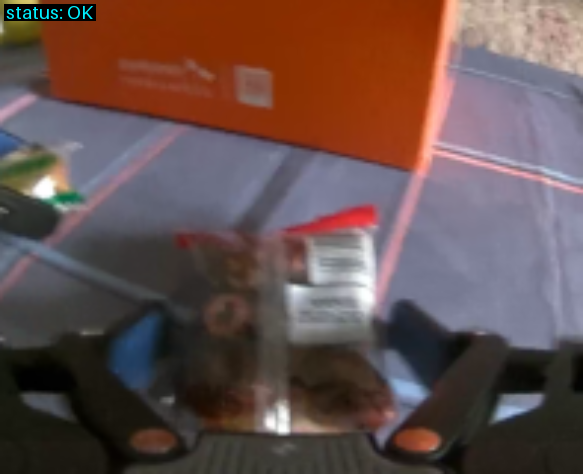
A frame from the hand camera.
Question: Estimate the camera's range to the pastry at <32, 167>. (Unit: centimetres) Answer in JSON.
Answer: {"answer_cm": 20.6}

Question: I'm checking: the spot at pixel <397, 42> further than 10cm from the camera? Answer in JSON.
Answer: {"answer": true}

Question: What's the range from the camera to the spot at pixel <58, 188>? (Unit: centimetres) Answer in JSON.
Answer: {"answer_cm": 20.7}

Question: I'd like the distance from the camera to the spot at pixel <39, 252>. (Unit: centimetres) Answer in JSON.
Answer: {"answer_cm": 19.2}

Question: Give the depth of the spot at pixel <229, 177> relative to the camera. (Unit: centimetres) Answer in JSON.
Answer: {"answer_cm": 23.9}

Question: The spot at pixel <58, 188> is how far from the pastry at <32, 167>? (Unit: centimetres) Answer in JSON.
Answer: {"answer_cm": 2.1}

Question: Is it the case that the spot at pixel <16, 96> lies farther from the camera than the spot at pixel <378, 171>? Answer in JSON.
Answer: {"answer": true}

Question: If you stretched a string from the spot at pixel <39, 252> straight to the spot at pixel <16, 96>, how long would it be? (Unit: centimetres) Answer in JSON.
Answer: {"answer_cm": 22.4}

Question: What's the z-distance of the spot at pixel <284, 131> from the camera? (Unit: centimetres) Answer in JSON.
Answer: {"answer_cm": 25.9}

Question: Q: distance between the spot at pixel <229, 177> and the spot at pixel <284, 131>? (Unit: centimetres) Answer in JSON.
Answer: {"answer_cm": 4.6}

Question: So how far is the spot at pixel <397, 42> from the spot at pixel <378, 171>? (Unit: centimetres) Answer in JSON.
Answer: {"answer_cm": 7.3}

